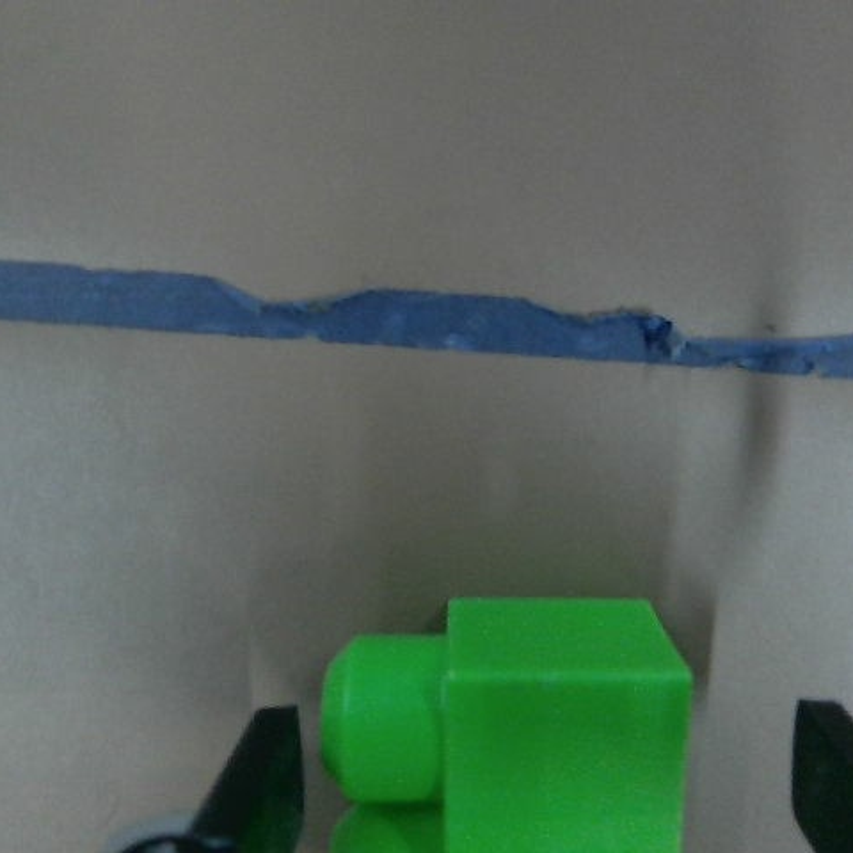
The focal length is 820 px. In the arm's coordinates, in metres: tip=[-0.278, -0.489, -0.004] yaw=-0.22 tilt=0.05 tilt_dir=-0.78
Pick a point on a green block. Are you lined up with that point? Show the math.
Green block: pixel (539, 720)
Where the gripper would land: (544, 729)
Gap right in the image ≈ -0.004 m
Gap up in the image ≈ 0.020 m
Image right, in the arm's axes = (cos(yaw), sin(yaw)) = (cos(-0.22), sin(-0.22)) = (0.976, -0.218)
Image up, in the arm's axes = (-sin(yaw), cos(yaw)) = (0.218, 0.976)
Move = gap right × image right + gap up × image up = -0.004 × (0.976, -0.218) + 0.020 × (0.218, 0.976) = (0.000, 0.020) m
Goal = tip + move = (-0.278, -0.489) + (0.000, 0.020) = (-0.278, -0.469) m
Length of the move = √(0.000² + 0.020²) = 0.02000 m
Lined up (within 0.02 m)? 0.02000 ≥ 0.02, so no
